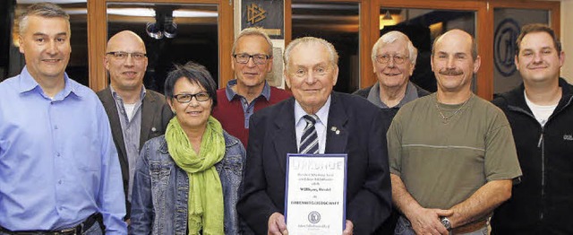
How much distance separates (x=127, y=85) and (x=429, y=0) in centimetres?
422

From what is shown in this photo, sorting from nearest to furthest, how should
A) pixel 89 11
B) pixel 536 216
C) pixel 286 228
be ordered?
1. pixel 286 228
2. pixel 536 216
3. pixel 89 11

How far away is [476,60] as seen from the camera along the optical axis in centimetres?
358

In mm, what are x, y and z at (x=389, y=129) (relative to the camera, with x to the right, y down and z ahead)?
(593, 69, 3604)

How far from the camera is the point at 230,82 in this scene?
14.0 ft

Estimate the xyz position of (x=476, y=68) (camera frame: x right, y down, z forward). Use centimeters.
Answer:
(108, -28, 357)

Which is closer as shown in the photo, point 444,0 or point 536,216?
point 536,216

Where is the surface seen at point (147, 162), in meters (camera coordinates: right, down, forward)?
(-0.71, 0.23, 3.21)

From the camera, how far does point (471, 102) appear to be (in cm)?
346

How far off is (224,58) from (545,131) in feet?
11.8

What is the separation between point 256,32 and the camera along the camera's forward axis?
13.7ft

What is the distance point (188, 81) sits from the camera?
3287 millimetres

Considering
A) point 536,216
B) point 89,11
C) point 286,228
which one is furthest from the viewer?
point 89,11

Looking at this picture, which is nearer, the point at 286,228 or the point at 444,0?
the point at 286,228

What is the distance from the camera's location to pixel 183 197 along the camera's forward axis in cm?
319

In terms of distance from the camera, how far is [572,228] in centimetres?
366

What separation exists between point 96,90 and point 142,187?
10.9ft

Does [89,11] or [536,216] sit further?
[89,11]

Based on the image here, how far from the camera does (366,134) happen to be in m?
3.13

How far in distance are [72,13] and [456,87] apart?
4159mm

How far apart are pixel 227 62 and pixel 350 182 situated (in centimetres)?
361

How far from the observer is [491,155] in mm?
3305

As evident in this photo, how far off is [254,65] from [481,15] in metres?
4.00
